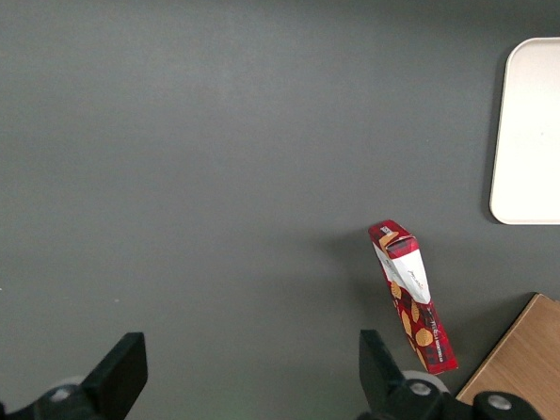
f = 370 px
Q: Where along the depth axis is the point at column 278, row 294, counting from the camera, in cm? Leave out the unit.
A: 60.1
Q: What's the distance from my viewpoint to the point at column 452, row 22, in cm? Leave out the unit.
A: 51.7
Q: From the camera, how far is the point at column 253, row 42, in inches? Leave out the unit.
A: 20.8
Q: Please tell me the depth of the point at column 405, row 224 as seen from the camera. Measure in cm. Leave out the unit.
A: 57.3
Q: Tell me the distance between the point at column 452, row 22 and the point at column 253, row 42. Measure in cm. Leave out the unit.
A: 28.1
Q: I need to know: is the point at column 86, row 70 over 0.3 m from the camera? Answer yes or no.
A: yes
